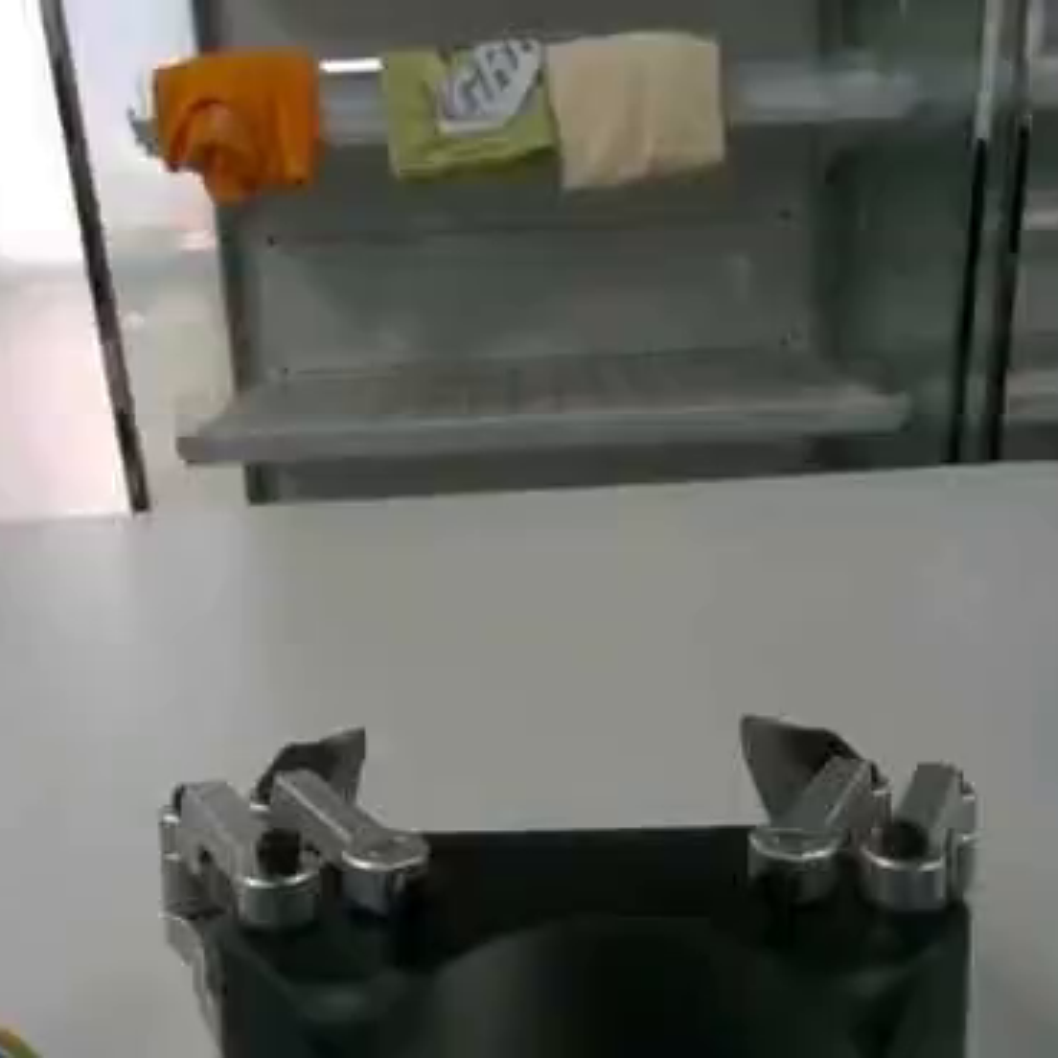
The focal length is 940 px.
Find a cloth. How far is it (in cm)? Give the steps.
Position in the image: (636, 81)
Opposite edges: (555, 117), (721, 97)
Size in the image = sqrt((721 - 555)^2 + (117 - 97)^2) = 167 px
Real size ≈ 18.8 cm
Distance = focal length * real size / size in the image = 940 * 18.8 / 167 = 105.8 cm
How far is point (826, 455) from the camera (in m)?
1.482
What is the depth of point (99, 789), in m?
0.314
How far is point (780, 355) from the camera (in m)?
1.441
